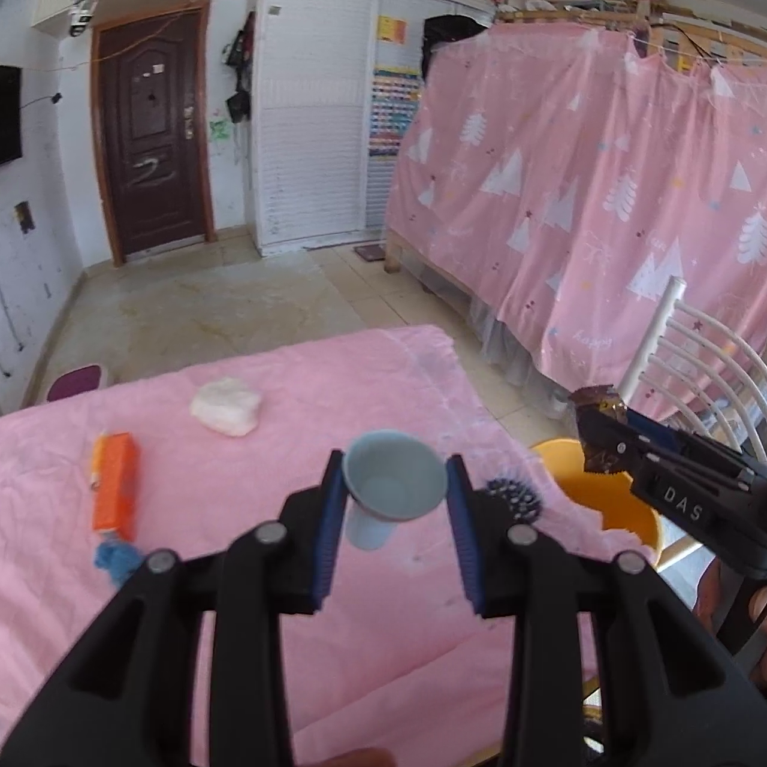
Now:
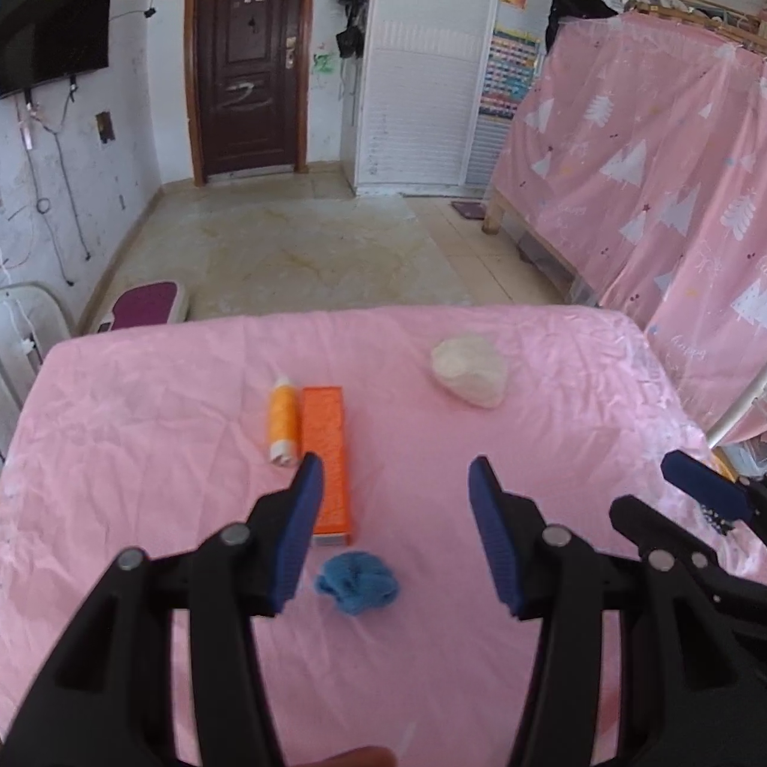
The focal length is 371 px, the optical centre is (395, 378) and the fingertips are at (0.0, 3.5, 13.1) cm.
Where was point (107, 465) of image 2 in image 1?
[8, 504]
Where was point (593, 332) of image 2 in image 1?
[370, 351]
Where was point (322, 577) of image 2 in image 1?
[95, 554]
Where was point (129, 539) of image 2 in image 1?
[17, 549]
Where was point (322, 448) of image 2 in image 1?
[112, 474]
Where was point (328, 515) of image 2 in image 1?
[106, 517]
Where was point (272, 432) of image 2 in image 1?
[91, 469]
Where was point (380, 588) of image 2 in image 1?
[124, 561]
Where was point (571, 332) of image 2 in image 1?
[344, 356]
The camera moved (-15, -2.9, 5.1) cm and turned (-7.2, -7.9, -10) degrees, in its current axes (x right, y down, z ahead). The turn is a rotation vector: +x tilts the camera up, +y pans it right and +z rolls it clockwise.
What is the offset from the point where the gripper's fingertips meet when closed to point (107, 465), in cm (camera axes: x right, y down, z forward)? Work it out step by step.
Same point in image 1: (8, 504)
Lens distortion: too large to triangulate
Depth: about 17.9 cm
Right of the camera: about -18.4 cm
Down from the camera: about 5.6 cm
From the fingertips = (right, down, depth) - fingertips = (-18.4, 5.6, 17.9) - (0.0, 3.5, 13.1) = (-18.4, 2.1, 4.8) cm
Would the fingertips close on that exact spot? no
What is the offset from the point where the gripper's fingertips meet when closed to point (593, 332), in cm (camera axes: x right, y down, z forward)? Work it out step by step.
Same point in image 1: (370, 351)
Lens distortion: too large to triangulate
Depth: about 30.8 cm
Right of the camera: about 18.5 cm
Down from the camera: about -4.3 cm
From the fingertips = (right, down, depth) - fingertips = (18.5, -4.3, 30.8) - (0.0, 3.5, 13.1) = (18.5, -7.8, 17.7) cm
Would the fingertips close on that exact spot? no
